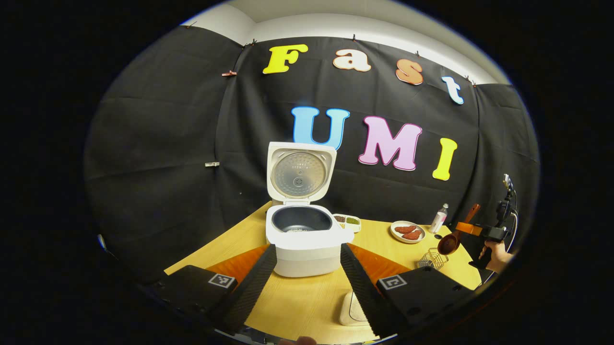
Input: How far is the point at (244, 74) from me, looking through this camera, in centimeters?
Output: 75.9cm or so.
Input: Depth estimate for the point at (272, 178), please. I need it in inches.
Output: I'd estimate 20.7in.
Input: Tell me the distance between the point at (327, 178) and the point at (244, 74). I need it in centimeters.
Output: approx 96.4cm
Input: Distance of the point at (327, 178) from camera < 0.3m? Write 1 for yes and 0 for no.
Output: 0
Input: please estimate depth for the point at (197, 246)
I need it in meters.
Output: Somewhere near 0.748m.
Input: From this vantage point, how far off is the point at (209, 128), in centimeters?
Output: 77.8cm from the camera.
